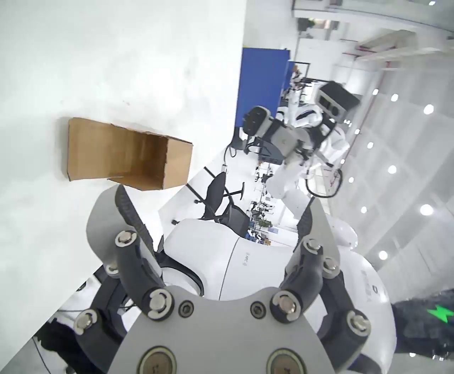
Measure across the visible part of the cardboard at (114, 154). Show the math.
True span ≈ 17.5 cm
Endpoints: (68, 148), (189, 165)
Span in the image = √((189 - 68)² + (165 - 148)²) = 122 px
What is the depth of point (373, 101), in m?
6.251
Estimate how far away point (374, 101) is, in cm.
622.8
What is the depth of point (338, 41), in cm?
539.7
